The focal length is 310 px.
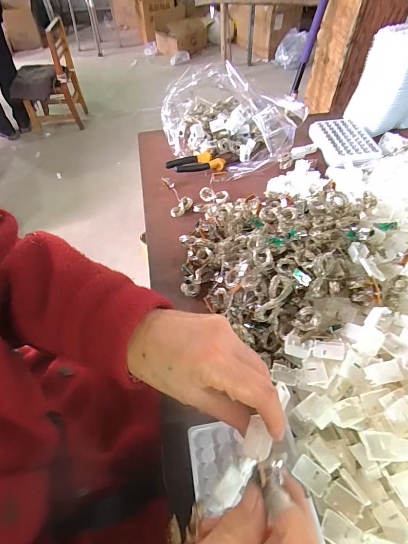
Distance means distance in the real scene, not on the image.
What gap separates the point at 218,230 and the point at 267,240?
11.2 cm

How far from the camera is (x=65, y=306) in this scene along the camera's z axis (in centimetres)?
22.7

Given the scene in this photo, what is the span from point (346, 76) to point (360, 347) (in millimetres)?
1205

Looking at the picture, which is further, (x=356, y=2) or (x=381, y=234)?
(x=356, y=2)

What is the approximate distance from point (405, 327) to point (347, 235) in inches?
4.62

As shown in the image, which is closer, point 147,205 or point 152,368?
point 152,368

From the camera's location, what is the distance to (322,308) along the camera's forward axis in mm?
347

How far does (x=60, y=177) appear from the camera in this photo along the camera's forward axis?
72.87 inches

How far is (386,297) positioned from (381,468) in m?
0.160

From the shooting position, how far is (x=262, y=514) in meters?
0.154

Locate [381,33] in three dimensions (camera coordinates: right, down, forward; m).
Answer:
(0.318, -0.426, 0.551)

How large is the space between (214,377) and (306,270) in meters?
0.204

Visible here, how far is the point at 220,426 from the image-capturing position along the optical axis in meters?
0.293

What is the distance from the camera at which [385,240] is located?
1.264ft

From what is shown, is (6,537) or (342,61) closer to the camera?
(6,537)

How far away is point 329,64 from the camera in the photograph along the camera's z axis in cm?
119.7

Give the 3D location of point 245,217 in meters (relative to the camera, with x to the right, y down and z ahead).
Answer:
(0.062, -0.082, 0.460)

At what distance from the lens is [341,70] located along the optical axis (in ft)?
3.648

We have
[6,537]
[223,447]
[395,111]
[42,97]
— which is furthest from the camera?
[42,97]

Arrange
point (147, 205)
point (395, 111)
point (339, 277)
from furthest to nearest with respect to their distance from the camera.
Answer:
1. point (395, 111)
2. point (147, 205)
3. point (339, 277)

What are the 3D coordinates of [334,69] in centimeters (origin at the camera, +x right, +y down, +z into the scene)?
(49.6, -76.8, 117.1)

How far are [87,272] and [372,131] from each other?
642mm

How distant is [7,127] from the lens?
1897 millimetres
